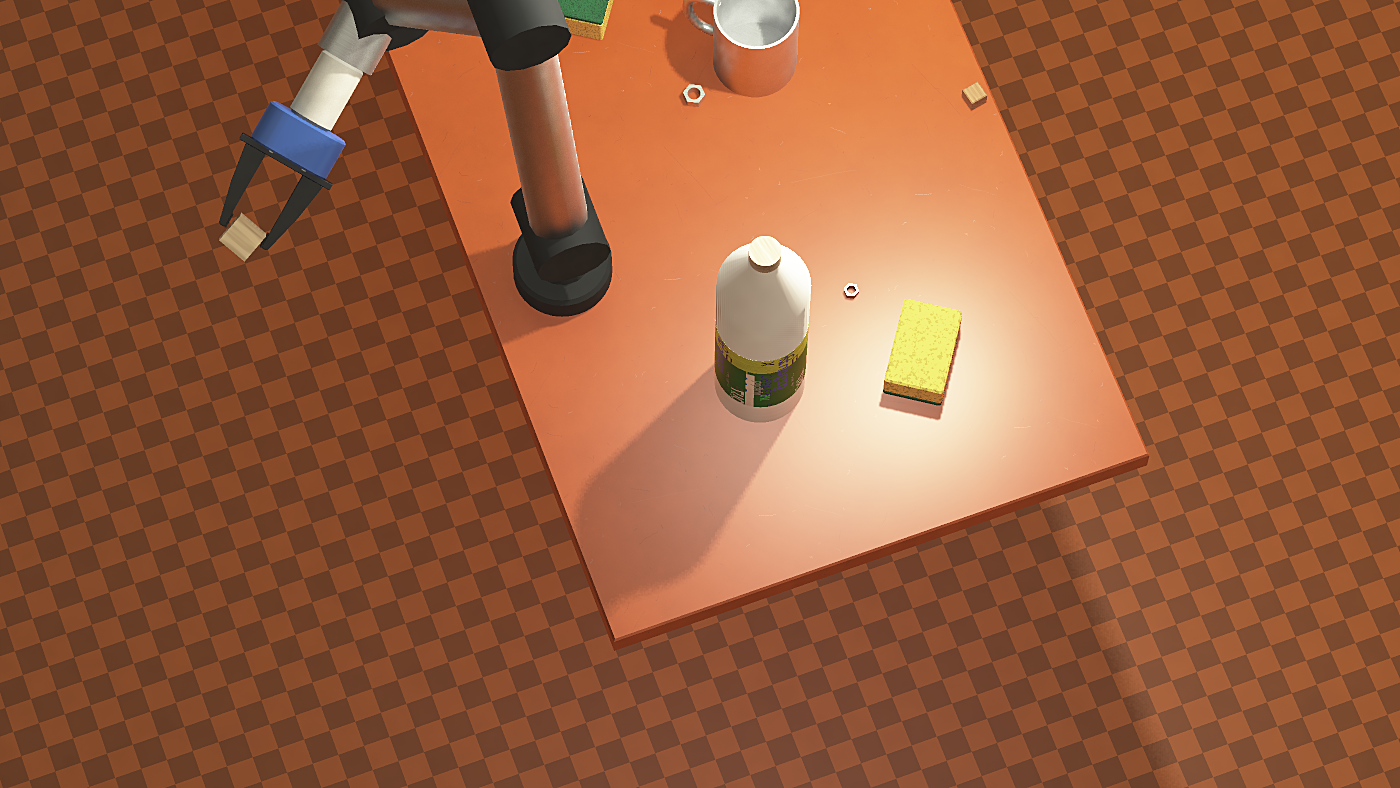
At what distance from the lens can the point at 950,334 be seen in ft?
15.36

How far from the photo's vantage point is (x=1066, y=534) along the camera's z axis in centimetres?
549.7

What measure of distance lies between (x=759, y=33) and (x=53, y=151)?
3.842 feet

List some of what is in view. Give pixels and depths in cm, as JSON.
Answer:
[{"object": "block", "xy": [242, 236], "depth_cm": 439.4}, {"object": "bottle", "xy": [761, 330], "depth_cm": 447.0}]

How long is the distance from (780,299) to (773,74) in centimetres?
39.7

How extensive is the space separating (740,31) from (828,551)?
21.96 inches

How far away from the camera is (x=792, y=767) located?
539.1cm

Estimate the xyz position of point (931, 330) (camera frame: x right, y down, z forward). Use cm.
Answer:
(22.4, -6.1, 468.3)

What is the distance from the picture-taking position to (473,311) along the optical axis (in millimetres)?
5598

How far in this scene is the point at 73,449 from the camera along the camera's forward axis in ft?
18.14

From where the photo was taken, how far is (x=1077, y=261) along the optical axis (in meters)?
5.62

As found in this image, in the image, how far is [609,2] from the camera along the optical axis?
482.2 centimetres

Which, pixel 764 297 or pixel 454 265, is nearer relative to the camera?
pixel 764 297

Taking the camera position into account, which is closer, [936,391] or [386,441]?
[936,391]

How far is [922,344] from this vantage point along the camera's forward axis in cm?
467.7

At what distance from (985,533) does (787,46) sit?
0.94 meters

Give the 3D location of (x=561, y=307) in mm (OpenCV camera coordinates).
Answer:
(-134, -84, 4697)

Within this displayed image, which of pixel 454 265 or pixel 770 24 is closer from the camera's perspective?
pixel 770 24
